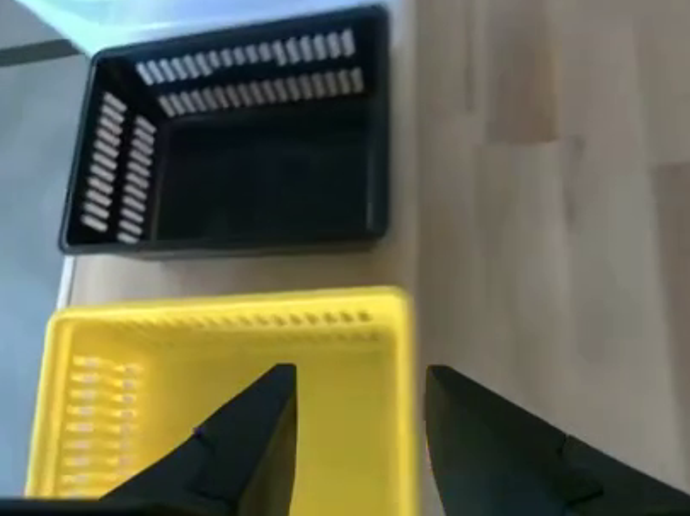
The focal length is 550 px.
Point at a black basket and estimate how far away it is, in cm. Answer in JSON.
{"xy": [232, 152], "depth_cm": 35.3}
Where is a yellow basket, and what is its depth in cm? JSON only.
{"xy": [149, 360], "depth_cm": 30.4}
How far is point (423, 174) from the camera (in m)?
0.326
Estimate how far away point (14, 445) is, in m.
1.248
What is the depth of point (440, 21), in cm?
34.9
